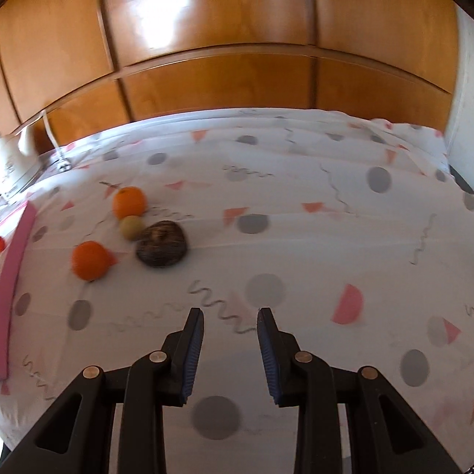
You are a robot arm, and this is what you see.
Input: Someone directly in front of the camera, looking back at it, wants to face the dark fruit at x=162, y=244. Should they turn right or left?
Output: right
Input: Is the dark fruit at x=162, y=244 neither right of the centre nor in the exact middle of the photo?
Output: yes
